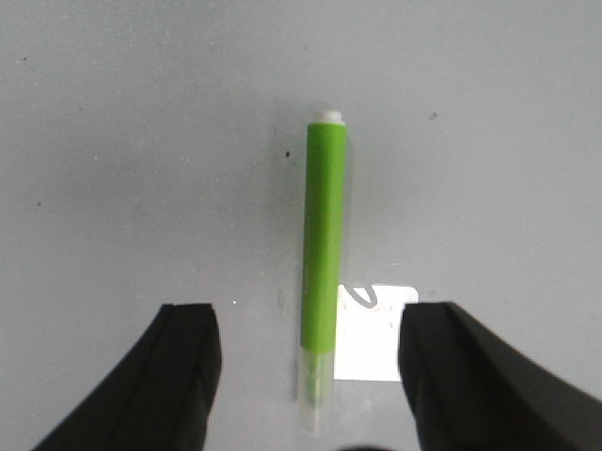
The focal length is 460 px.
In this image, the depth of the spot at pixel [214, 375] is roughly 10.7 cm.
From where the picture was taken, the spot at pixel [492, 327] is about 21.1 cm away.
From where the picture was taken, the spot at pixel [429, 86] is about 20.2 cm away.
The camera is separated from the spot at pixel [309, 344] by 20.8 cm.
